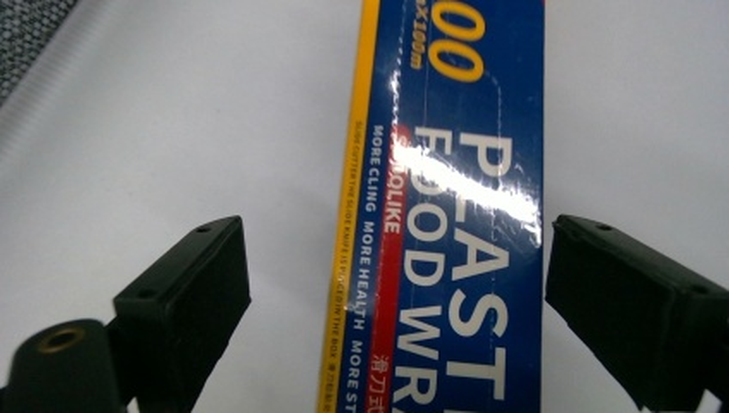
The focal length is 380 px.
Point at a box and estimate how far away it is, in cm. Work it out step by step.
Pixel: (434, 331)
Edges: (341, 204), (541, 206)
Apparent size = √((541 − 341)² + (206 − 204)²) = 200 px
Actual size ≈ 5.0 cm
Depth = focal length × actual size / apparent size = 380 × 5.0 / 200 = 9.5 cm
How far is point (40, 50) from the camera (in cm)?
15.9
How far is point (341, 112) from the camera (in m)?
0.159
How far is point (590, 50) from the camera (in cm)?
16.2
